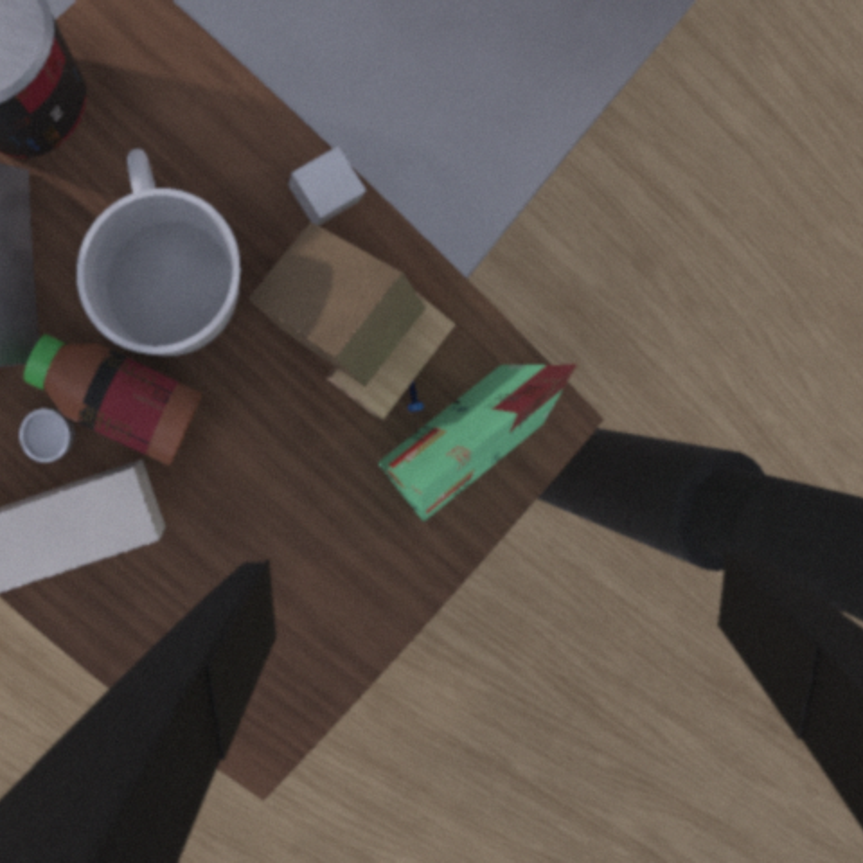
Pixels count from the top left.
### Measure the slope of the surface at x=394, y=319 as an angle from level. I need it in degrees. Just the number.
50

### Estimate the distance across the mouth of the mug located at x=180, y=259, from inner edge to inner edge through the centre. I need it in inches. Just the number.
3.1

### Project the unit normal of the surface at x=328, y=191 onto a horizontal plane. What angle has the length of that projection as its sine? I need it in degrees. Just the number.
0

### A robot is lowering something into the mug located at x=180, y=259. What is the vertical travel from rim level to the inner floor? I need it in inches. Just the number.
3.0

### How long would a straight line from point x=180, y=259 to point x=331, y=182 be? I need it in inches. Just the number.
4.0

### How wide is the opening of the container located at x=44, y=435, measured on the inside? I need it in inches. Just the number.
1.1

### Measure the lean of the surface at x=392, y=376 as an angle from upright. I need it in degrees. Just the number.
90

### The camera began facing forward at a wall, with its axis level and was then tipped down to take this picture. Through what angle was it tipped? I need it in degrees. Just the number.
75

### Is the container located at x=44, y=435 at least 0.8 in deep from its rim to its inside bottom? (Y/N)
N

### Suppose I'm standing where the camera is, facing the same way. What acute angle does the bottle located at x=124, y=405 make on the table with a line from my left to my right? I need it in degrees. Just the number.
26

